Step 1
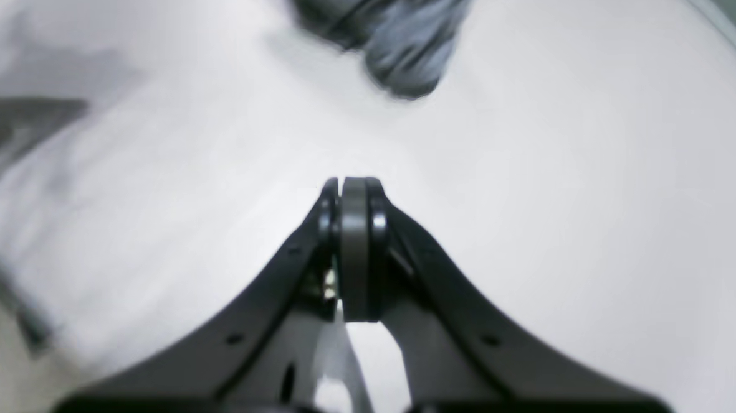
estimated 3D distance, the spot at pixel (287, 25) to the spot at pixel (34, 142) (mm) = 231
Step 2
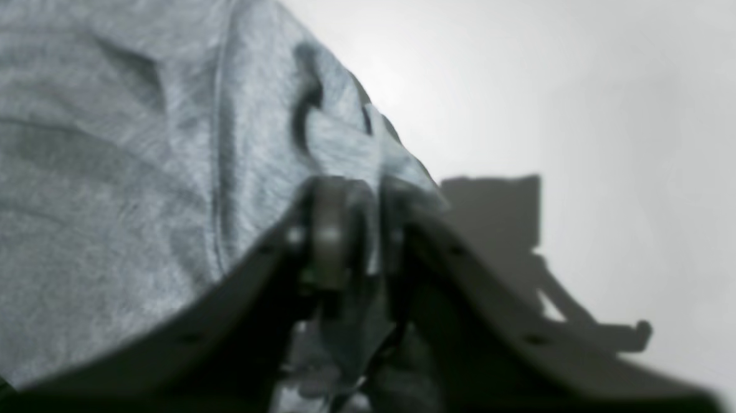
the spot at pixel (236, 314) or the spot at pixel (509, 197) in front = spot at pixel (236, 314)
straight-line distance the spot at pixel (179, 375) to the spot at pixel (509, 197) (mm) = 137
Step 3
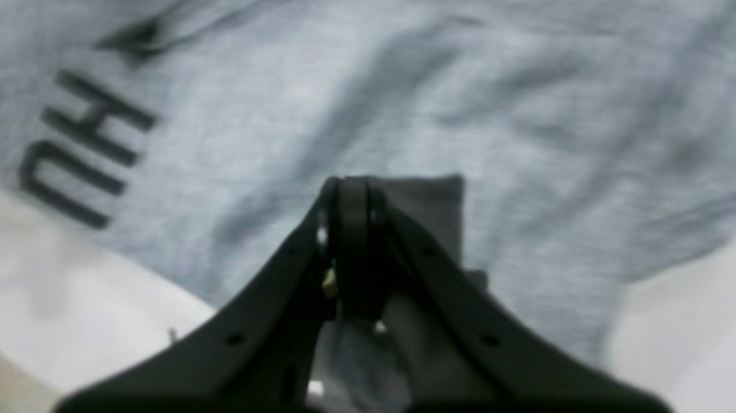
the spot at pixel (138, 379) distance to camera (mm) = 48
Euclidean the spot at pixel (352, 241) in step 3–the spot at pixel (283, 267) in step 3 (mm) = 21
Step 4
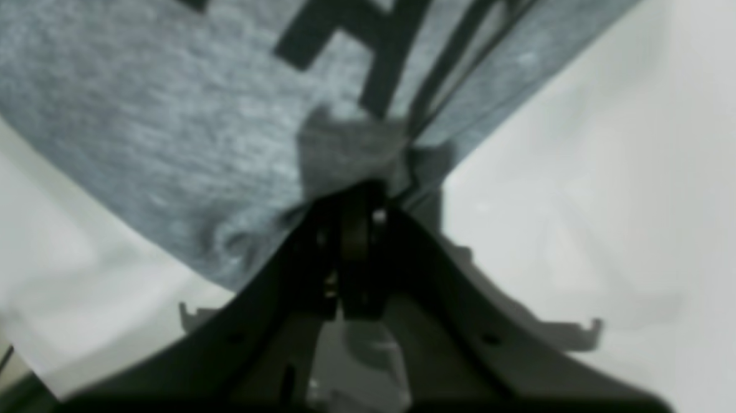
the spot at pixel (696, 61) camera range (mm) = 115
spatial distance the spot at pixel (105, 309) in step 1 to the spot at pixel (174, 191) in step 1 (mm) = 95
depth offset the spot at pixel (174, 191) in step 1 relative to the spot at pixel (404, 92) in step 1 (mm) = -75
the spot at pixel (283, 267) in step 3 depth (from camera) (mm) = 78
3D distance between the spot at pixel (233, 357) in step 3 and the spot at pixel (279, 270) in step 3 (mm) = 26
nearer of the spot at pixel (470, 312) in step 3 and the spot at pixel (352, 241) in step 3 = spot at pixel (470, 312) in step 3
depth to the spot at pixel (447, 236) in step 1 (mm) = 302
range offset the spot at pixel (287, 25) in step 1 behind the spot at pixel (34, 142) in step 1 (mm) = 74
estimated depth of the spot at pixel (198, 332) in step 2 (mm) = 56
